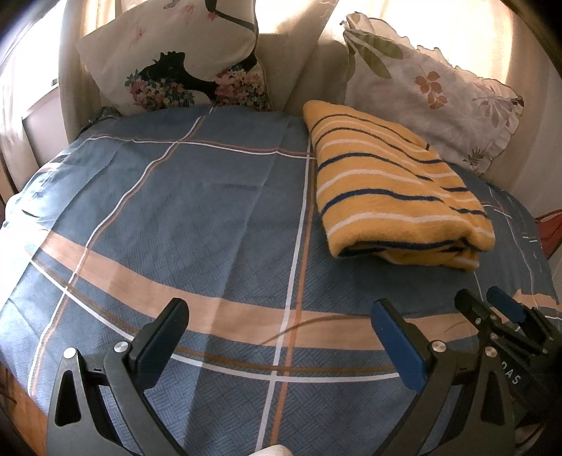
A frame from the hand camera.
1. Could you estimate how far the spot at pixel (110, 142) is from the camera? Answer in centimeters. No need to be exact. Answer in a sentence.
The depth of the spot at pixel (110, 142) is 24 cm.
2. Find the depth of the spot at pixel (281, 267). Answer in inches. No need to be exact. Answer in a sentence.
The estimated depth of the spot at pixel (281, 267) from the camera is 6 in.
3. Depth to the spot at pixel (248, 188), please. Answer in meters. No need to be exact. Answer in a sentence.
The spot at pixel (248, 188) is at a depth of 0.20 m.
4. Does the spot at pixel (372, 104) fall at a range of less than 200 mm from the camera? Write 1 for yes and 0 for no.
0
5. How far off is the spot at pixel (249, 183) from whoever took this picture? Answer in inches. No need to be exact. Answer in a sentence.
The spot at pixel (249, 183) appears at a camera distance of 8 in.
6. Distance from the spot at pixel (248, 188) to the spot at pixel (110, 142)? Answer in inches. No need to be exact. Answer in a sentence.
The distance of the spot at pixel (110, 142) from the spot at pixel (248, 188) is about 10 in.
